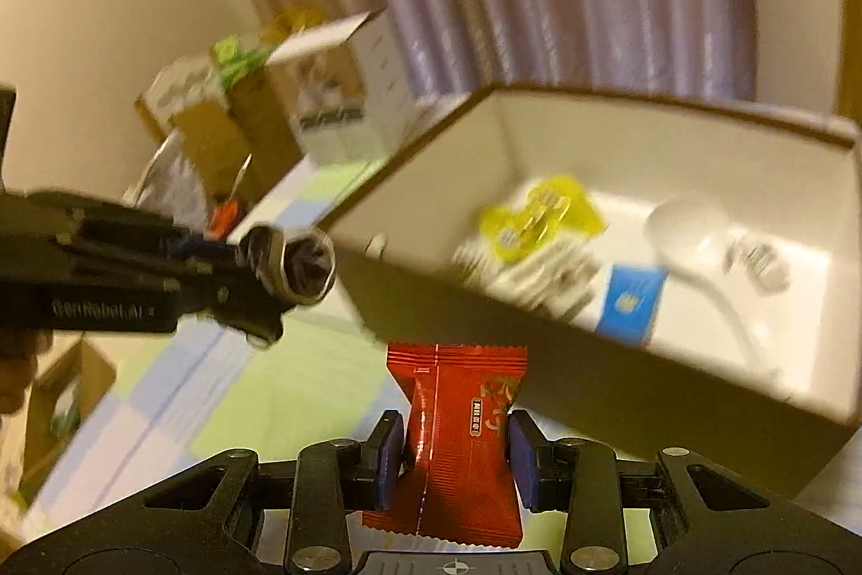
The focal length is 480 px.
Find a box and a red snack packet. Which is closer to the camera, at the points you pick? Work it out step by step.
Box: pixel (785, 179), depth ≈ 29.9 cm
Red snack packet: pixel (454, 489), depth ≈ 11.7 cm
Compare the depths: 11.7 < 29.9
Answer: red snack packet
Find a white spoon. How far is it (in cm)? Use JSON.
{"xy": [690, 239], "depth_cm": 34.5}
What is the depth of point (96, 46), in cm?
108.4
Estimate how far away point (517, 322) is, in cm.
23.3
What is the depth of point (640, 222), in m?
0.40
